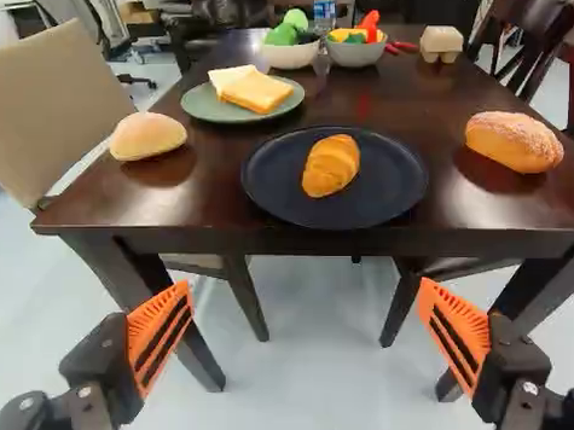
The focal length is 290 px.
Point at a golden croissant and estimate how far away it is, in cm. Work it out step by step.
Position in the image: (332, 164)
Endpoints: (305, 166), (359, 166)
Apparent span = 359 − 305 = 54 px
Actual span ≈ 7.1 cm
Distance from the camera = focal length × actual span ÷ apparent span = 290 × 7.1 ÷ 54 = 38.1 cm
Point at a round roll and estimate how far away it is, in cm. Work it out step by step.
Position in the image: (517, 140)
Endpoints: (471, 118), (559, 162)
Apparent span = √((559 − 471)² + (162 − 118)²) = 98 px
Actual span ≈ 12.6 cm
Distance from the camera = focal length × actual span ÷ apparent span = 290 × 12.6 ÷ 98 = 37.3 cm
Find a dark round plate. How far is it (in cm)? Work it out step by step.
Position in the image: (388, 185)
Endpoints: (242, 178), (427, 178)
Apparent span = 427 − 242 = 185 px
Actual span ≈ 23.0 cm
Distance from the camera = focal length × actual span ÷ apparent span = 290 × 23.0 ÷ 185 = 36.1 cm
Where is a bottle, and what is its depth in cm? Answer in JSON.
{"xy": [324, 7], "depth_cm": 70.5}
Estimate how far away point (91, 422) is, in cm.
9.6
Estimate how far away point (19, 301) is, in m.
1.064
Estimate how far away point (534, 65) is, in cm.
73.4
